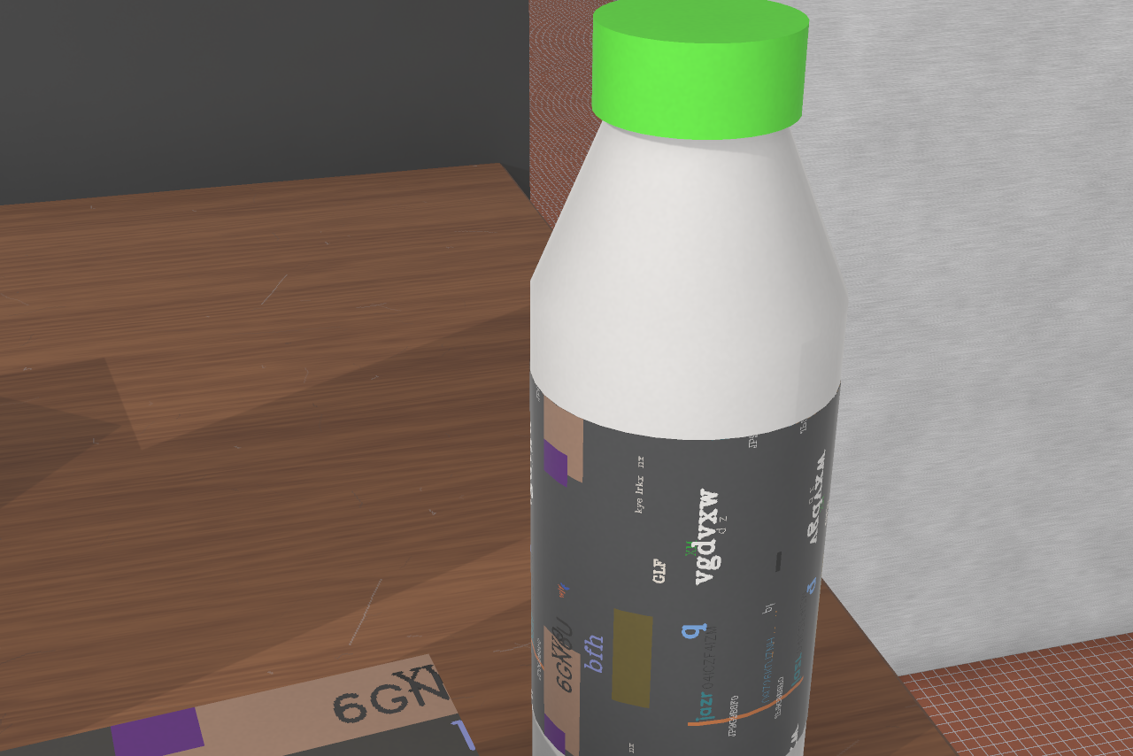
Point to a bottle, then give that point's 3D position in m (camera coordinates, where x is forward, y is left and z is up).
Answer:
[683,397], at (0.206, -0.016, -0.003)

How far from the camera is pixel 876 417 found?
1.32 meters

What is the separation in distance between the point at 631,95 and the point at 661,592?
74 millimetres

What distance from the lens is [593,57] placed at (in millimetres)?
207

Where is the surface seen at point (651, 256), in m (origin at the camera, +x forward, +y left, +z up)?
(0.203, -0.012, 0.017)

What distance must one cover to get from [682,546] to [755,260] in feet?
0.14

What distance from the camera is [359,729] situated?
0.737 ft

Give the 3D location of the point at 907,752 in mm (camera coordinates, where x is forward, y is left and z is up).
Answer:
(269, -62, -68)

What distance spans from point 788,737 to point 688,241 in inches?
3.58

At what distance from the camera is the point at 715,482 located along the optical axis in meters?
0.21

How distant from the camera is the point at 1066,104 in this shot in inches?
48.67

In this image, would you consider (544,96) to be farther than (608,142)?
Yes

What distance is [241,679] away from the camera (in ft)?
0.94

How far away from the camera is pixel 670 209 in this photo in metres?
0.20

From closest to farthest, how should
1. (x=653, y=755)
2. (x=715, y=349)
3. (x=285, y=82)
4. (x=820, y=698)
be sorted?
(x=715, y=349)
(x=653, y=755)
(x=820, y=698)
(x=285, y=82)

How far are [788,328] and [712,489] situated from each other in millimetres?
26

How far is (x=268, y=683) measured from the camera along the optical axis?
285 millimetres
